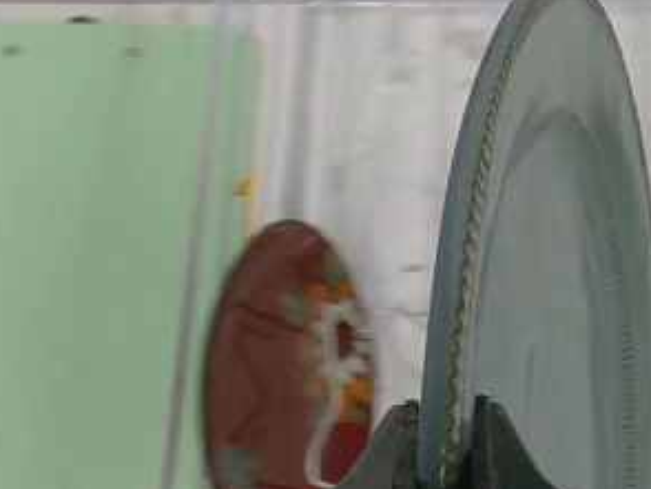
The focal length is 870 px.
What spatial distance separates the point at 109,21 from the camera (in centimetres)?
57.5

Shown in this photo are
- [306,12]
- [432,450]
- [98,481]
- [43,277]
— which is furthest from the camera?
[306,12]

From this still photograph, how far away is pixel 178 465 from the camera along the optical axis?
0.47 meters

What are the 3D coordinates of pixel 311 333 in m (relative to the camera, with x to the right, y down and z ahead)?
(-0.006, 0.044, 0.429)

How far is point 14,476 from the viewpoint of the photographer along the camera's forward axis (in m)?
0.48

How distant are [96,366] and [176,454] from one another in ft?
0.22

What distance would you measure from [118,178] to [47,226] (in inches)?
1.89

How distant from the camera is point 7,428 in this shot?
490 mm

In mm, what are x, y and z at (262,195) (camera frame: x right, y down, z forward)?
(-35, -28, 522)

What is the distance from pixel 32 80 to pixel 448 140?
0.824 ft

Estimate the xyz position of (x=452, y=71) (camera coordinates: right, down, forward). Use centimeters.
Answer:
(7.8, -10.4, 52.6)

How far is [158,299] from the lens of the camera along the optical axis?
0.50 m

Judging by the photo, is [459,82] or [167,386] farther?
[459,82]

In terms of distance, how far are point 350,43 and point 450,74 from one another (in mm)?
65

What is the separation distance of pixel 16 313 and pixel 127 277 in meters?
0.06

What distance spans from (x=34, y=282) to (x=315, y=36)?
0.719ft

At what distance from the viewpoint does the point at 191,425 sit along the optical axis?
0.48 m

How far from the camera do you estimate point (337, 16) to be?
1.810ft

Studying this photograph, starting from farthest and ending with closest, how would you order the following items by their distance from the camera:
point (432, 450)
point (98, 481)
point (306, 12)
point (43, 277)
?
point (306, 12), point (43, 277), point (98, 481), point (432, 450)

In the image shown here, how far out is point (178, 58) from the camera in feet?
1.81

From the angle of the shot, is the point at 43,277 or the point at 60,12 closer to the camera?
the point at 43,277

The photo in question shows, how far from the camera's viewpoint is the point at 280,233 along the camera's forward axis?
1.253 feet

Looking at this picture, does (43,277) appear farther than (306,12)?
No
